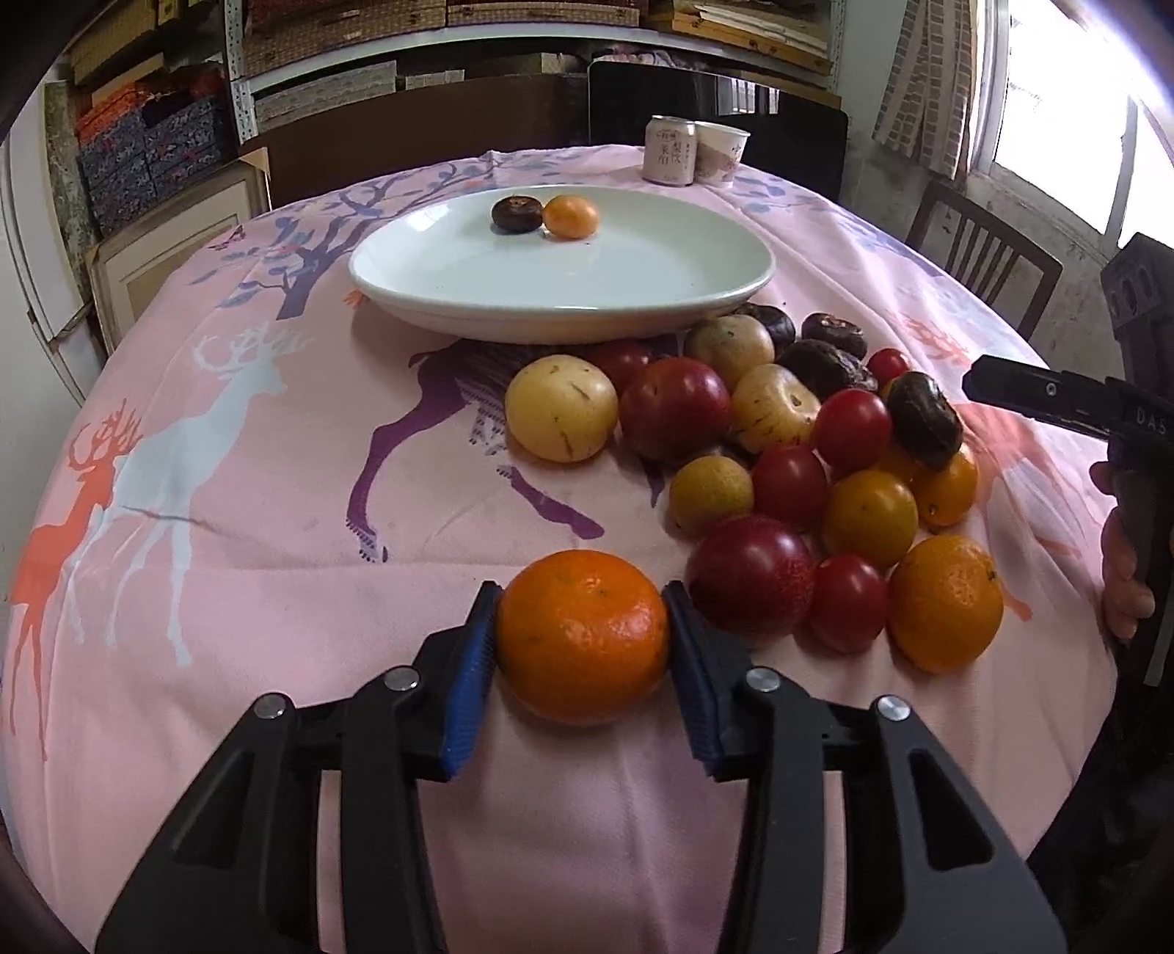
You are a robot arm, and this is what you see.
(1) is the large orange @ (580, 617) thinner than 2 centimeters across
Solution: no
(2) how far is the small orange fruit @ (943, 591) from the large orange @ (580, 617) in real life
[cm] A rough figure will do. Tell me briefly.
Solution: Close to 11 centimeters.
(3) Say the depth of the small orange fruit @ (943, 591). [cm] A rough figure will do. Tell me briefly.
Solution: 10 centimeters.
